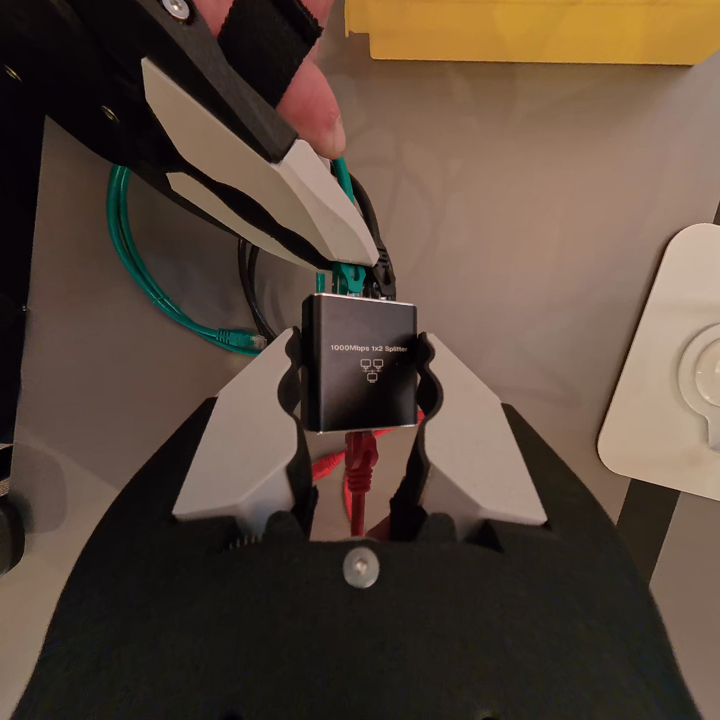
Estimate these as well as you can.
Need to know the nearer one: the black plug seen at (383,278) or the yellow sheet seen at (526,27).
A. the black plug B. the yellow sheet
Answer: A.
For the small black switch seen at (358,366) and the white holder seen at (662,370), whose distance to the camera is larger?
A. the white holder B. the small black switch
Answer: A.
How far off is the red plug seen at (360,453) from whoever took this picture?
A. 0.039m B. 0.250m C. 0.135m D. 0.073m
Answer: C.
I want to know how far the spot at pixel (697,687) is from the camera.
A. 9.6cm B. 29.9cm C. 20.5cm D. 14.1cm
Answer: B.
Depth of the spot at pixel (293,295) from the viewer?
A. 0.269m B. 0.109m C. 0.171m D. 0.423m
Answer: A.
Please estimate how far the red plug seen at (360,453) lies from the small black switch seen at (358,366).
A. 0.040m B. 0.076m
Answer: A.
